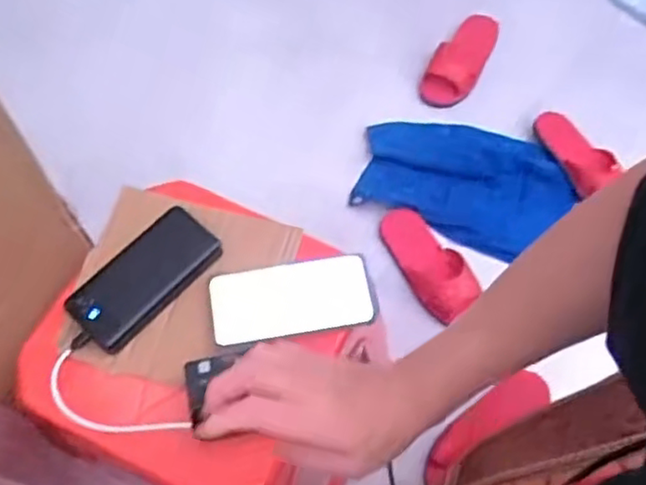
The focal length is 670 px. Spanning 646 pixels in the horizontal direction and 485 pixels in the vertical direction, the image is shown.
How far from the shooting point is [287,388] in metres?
0.446

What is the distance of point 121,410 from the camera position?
650mm

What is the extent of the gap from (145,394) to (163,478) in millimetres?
82

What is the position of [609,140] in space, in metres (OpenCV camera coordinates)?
(0.738, -0.262, 1.714)

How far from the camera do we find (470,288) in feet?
3.826

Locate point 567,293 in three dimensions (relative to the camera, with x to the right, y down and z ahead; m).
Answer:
(0.150, 0.032, 0.409)

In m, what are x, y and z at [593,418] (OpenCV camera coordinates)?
(0.258, 0.168, 0.634)

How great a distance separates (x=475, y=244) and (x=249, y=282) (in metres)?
0.662

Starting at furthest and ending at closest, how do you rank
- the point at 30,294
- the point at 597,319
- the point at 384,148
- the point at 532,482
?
the point at 384,148, the point at 30,294, the point at 532,482, the point at 597,319

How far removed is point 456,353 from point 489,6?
2.534m

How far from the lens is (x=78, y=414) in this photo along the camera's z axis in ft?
2.123

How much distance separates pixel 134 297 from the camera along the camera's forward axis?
26.80 inches

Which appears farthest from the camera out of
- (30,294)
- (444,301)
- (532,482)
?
(444,301)

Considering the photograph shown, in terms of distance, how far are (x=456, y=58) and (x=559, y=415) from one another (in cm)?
92.3

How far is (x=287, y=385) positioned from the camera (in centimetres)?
44.7

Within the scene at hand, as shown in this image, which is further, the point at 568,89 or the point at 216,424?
the point at 568,89

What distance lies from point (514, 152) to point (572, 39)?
1.459ft

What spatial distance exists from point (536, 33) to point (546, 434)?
1251 mm

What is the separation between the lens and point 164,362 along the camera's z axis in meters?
0.661

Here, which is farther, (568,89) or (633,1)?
(568,89)

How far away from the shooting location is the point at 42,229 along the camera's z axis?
2.417 feet

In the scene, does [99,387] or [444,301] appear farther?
[444,301]

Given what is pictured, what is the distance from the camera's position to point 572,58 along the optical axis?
1589mm
